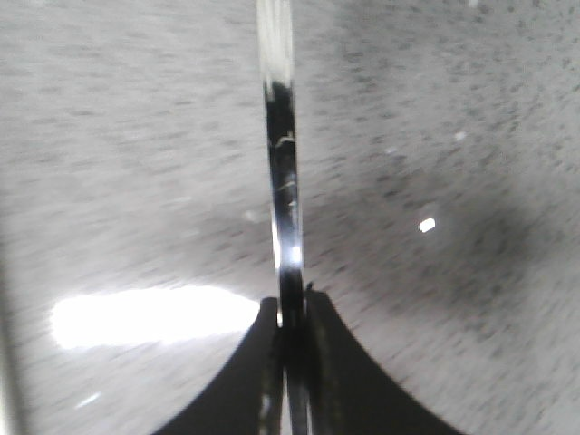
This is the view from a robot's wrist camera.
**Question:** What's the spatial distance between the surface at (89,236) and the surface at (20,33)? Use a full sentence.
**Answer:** Measured point to point, the surface at (89,236) and the surface at (20,33) are 3.3 in apart.

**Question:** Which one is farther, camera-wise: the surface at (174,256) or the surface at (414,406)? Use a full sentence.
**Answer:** Depth comparison of the surface at (174,256) and the surface at (414,406): the farther is the surface at (174,256).

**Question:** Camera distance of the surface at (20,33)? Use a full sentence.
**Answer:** Judging by eye, the surface at (20,33) is 7.0 in from the camera.

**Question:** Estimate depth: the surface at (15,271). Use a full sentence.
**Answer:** The depth of the surface at (15,271) is 7.2 in.

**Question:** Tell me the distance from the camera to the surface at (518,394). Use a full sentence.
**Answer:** The z-distance from the camera to the surface at (518,394) is 7.1 in.

